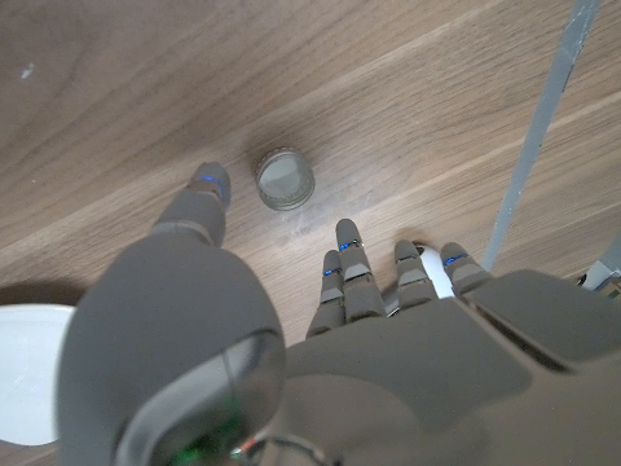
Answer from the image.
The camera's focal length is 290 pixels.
Prompt: Please report the distance between the lens and point (39, 111).
Response: Somewhere near 135 mm.

Prompt: How far does point (612, 39) sit from point (106, 207)?
Response: Roughly 370 mm in a straight line.

Prompt: Looking at this photo, what's the depth of point (320, 119)?
Response: I'd estimate 191 mm.

Prompt: Who is nearer to the camera, point (612, 39) or point (106, 207)?
Response: Pretty sure it's point (106, 207).

